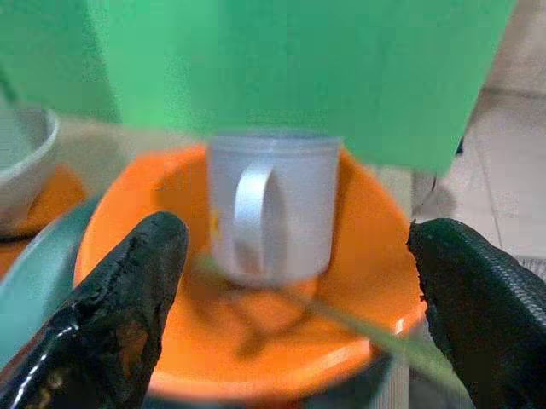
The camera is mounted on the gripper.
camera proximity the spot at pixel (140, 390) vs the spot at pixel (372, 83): The spot at pixel (140, 390).
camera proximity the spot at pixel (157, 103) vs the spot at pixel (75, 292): The spot at pixel (75, 292).
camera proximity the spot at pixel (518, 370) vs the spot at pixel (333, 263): The spot at pixel (518, 370).
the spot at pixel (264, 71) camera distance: 0.301 m.
